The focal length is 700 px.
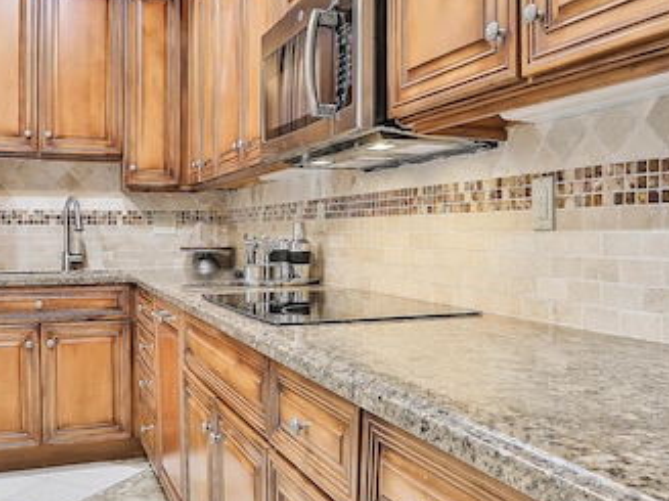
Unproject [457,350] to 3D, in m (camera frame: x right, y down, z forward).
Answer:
(0.21, 0.17, 1.18)

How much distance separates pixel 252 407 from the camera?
1496 mm

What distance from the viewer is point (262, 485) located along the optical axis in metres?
1.44

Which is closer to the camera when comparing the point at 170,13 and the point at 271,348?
the point at 271,348

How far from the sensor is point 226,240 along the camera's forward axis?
3800mm

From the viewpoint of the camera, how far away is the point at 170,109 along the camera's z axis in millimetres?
3487

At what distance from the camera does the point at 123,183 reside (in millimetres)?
3508

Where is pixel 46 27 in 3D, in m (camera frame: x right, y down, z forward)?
(-1.38, -1.07, 3.29)

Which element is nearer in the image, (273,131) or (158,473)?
(273,131)

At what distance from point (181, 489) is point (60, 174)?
1971mm

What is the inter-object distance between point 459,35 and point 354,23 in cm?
37

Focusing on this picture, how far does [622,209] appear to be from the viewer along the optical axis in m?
1.33

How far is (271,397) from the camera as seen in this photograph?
139 centimetres

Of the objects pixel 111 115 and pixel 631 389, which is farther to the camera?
pixel 111 115

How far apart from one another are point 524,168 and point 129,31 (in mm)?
2510

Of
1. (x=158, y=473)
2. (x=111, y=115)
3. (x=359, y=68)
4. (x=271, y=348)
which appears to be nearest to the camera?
(x=271, y=348)

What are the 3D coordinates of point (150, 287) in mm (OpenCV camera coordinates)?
(-717, 142, 2718)

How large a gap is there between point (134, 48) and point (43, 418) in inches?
71.1

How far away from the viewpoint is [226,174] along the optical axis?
9.03ft

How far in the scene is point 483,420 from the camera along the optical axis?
753mm

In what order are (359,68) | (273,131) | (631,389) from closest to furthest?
(631,389), (359,68), (273,131)

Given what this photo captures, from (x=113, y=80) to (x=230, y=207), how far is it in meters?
0.88

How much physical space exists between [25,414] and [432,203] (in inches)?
86.2
